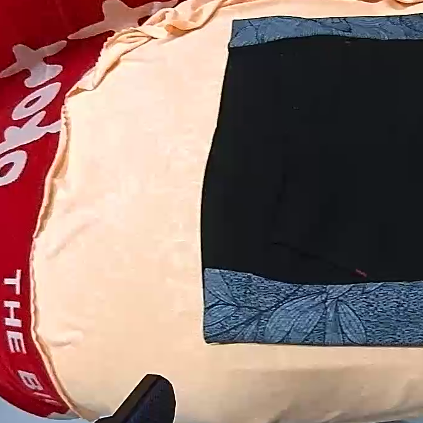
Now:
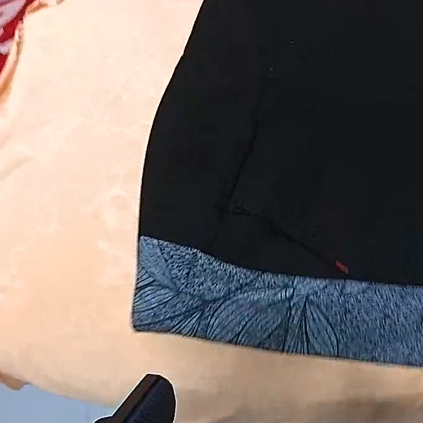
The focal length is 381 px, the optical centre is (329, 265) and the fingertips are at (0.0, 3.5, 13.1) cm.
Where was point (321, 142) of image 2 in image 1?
[333, 182]
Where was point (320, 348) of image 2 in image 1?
[352, 337]
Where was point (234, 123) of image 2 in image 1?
[266, 176]
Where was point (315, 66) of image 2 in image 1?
[320, 123]
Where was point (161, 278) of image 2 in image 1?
[224, 298]
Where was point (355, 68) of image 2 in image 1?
[351, 120]
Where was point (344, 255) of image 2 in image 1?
[363, 263]
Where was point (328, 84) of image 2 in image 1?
[332, 136]
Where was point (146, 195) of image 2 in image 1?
[205, 239]
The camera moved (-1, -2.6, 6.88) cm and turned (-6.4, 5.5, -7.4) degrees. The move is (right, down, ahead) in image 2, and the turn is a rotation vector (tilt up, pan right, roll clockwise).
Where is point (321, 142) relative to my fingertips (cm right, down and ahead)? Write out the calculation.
In image 1: (333, 182)
Lens distortion: small
Corrected for the turn = (333, 182) rotated by (6.4, -5.5, 7.4) degrees = (310, 135)
Shift in x = 310 − 321 = -11 px
Pixels from centre = 310 − 329 = -19 px
Depth = (focal length × move right − pixels from centre × move ahead) ÷ shift = (381 × (-1) − (-19) × 6.88) ÷ (-11) = (-381 − (-130.72)) ÷ (-11) = -250.28 ÷ (-11) = 22.8 cm
Right of the camera ≈ -0.5 cm
Down from the camera ≈ -7.6 cm
From the fingertips = (right, down, depth) − fingertips = (-0.5, -7.6, 22.8) − (0.0, 3.5, 13.1) = (-0.5, -11.1, 9.7) cm
If I closed now, would that point be between the fingertips? no
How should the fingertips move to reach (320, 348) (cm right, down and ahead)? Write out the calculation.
In image 1: (352, 337)
Lens distortion: small
Corrected for the turn = (352, 337) rotated by (6.4, -5.5, 7.4) degrees = (309, 294)
Shift in y = 294 − 348 = -54 px
Pixels from centre = 294 − 265 = 29 px
Depth = (focal length × move down − pixels from centre × move ahead) ÷ shift = (381 × (-2.6) − 29 × 6.88) ÷ (-54) = (-990.6 − 199.52) ÷ (-54) = -1190.12 ÷ (-54) = 22.0 cm
Right of the camera = (x − centre x) × depth ÷ focal length = (320 − 329) × 22.0 ÷ 381 = -0.5 cm
Down from the camera = (y − centre y) × depth ÷ focal length = (348 − 265) × 22.0 ÷ 381 = 4.8 cm
From the fingertips = (right, down, depth) − fingertips = (-0.5, 4.8, 22.0) − (0.0, 3.5, 13.1) = (-0.5, 1.3, 8.9) cm
If I closed now, would that point be between the fingertips? no
